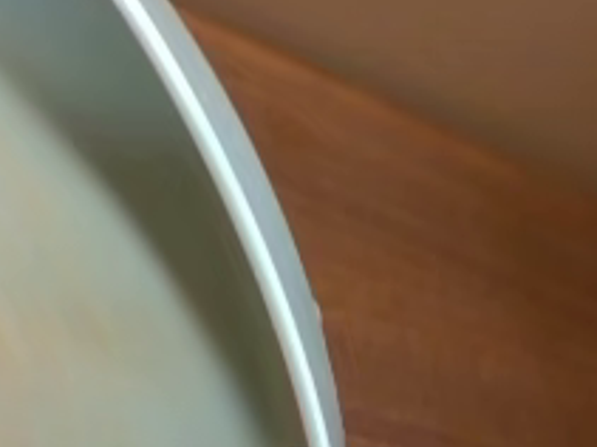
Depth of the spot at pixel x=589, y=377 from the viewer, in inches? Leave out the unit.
23.4
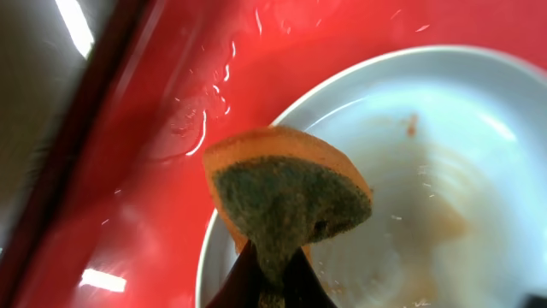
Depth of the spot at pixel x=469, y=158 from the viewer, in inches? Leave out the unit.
5.0
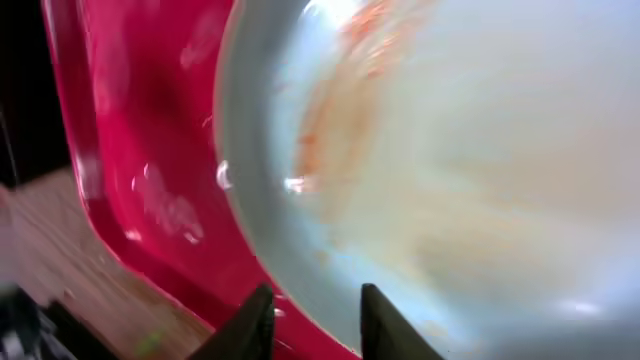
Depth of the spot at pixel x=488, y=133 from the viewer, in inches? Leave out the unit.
4.4
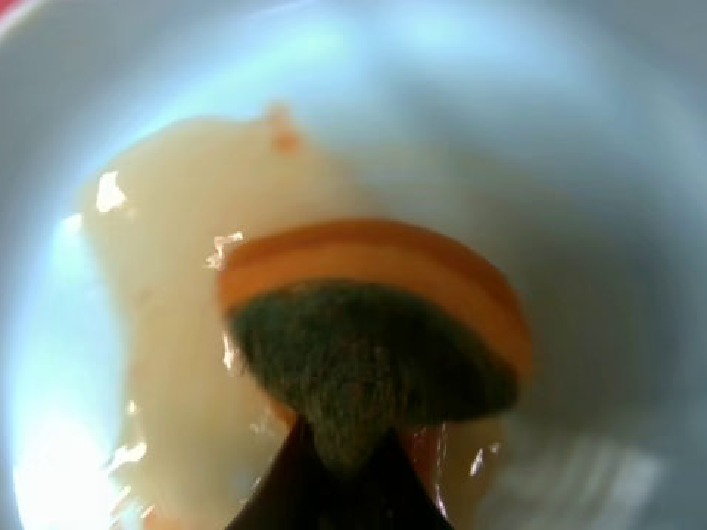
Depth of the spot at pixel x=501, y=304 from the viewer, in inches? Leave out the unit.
4.2
